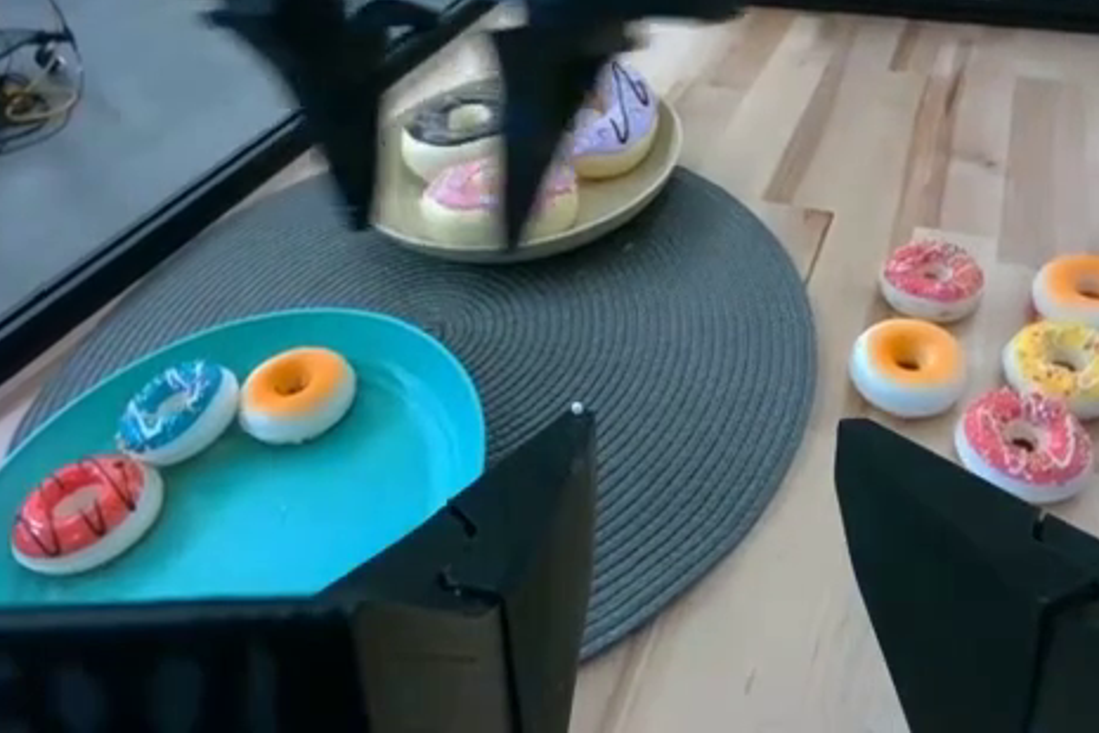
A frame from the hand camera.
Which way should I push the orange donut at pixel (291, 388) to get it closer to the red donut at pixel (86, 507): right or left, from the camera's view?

Left.

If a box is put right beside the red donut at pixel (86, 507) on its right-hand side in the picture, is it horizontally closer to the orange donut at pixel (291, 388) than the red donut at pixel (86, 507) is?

Yes.

